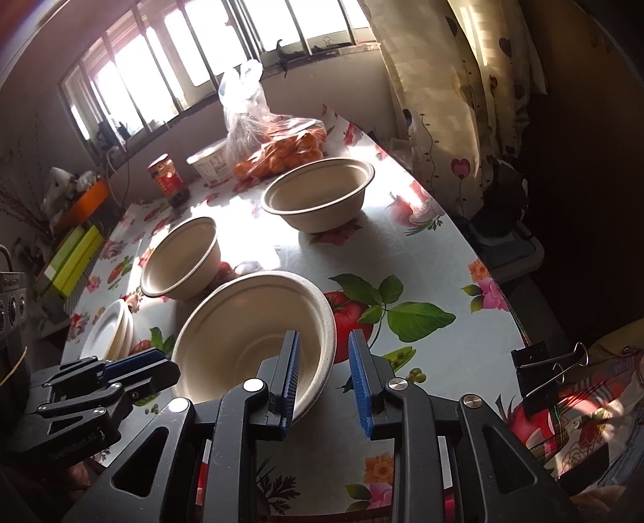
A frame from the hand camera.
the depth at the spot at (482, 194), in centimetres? 40.9
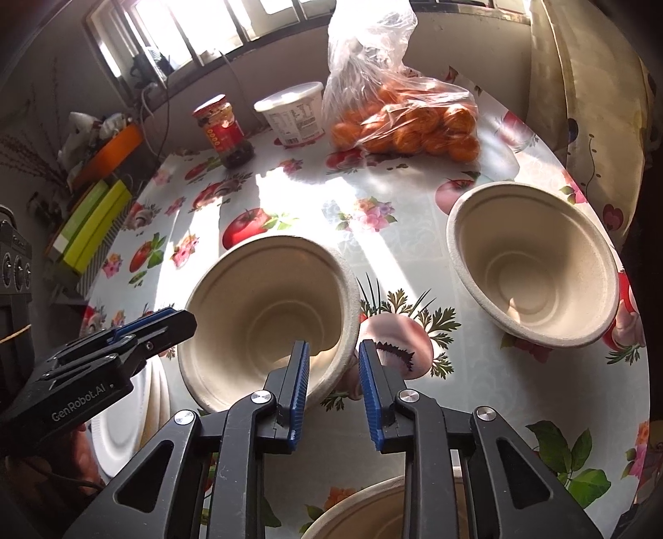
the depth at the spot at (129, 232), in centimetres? 41.2
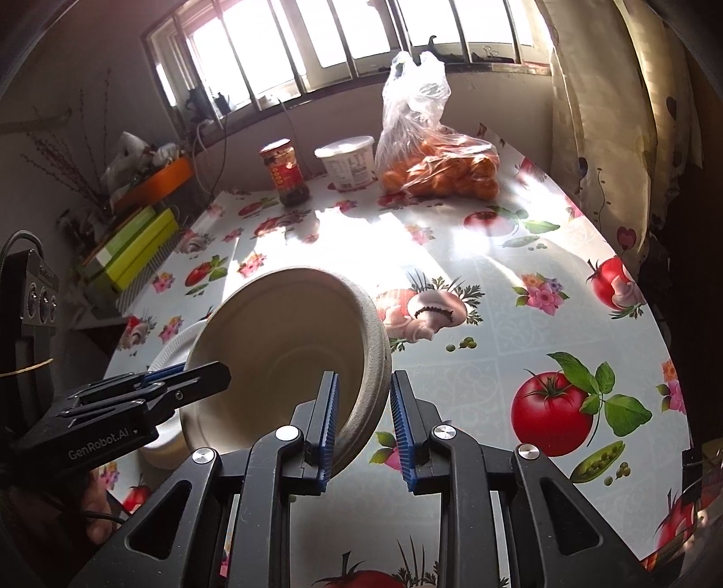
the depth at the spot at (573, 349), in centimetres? 18.1
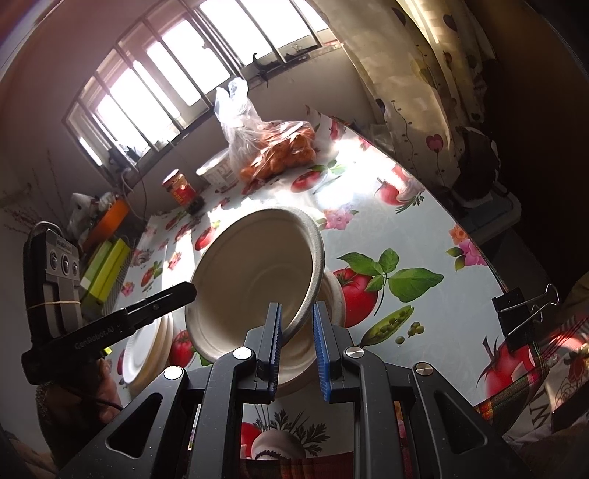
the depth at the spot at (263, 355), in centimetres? 7.8
